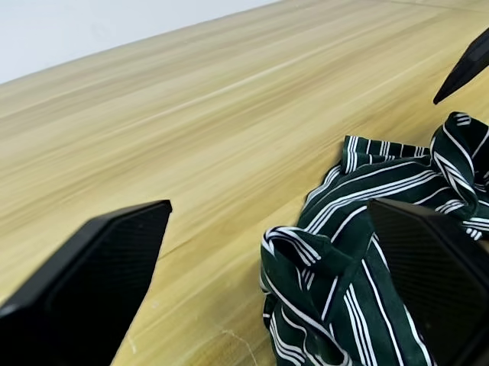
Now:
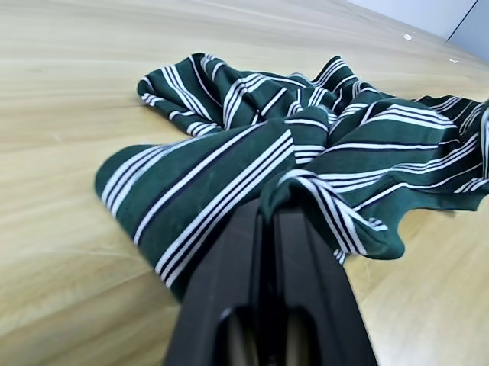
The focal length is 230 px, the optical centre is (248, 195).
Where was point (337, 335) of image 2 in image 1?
on the gripper
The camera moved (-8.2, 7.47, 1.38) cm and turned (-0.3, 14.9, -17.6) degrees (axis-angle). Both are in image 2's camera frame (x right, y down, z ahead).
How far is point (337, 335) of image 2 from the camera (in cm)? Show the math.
Same point in image 1: it moves with the camera, so can't triangulate
Depth ≈ 4.8 cm
